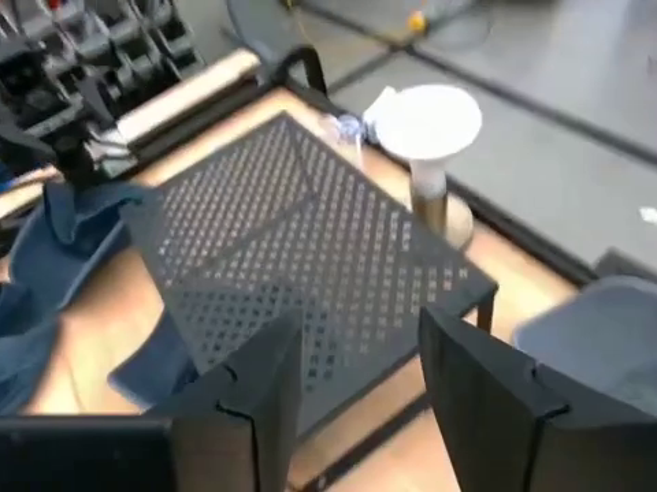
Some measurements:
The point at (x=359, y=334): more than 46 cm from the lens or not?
Nope.

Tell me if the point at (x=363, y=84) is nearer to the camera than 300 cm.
Yep.

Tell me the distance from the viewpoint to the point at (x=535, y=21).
230.6 cm.

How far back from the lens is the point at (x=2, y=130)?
44.2 cm.

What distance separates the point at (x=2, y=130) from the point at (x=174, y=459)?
53.8 cm.

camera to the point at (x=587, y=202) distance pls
159.2 cm.

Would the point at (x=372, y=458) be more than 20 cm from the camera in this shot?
Yep.

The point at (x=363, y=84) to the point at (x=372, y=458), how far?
215.5 cm.

